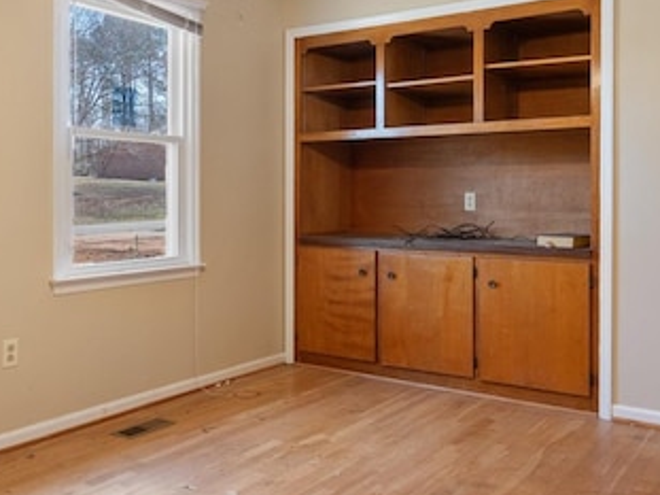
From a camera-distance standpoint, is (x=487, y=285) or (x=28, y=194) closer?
(x=28, y=194)

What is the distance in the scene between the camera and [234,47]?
169 inches

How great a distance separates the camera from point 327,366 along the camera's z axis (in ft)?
15.4

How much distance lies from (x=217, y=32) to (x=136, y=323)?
1.72 metres

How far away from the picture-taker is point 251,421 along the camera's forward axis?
3.59 metres

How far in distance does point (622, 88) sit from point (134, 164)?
2494 millimetres

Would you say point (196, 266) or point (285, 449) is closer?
point (285, 449)

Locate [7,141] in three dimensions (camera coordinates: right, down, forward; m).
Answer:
(-1.40, -0.46, 3.10)

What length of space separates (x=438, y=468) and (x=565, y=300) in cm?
125

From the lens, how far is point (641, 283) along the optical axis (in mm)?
3611

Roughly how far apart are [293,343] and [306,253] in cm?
59

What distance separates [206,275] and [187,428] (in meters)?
0.98

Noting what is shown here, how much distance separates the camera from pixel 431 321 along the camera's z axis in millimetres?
4226

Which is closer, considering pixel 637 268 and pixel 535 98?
pixel 637 268

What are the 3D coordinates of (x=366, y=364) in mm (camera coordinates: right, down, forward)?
(216, 705, 4524)

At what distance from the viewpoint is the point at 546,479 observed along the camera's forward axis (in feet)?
9.63

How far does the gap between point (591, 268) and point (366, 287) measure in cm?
133

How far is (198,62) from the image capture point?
4.02 meters

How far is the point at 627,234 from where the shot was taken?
11.9 feet

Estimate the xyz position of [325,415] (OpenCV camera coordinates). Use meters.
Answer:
(-0.02, 0.83, 3.70)

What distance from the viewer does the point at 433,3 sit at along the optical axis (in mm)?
4138
